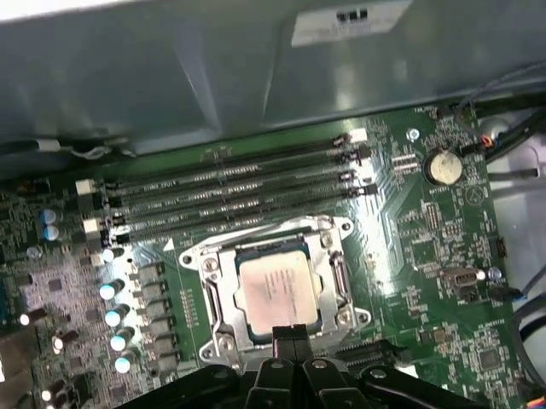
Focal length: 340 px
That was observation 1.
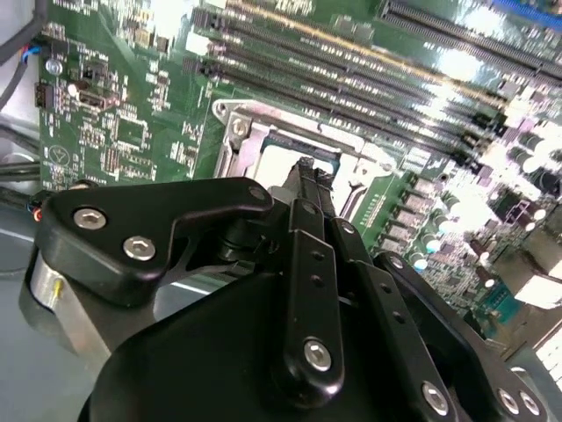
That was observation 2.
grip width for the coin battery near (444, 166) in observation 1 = 2 cm
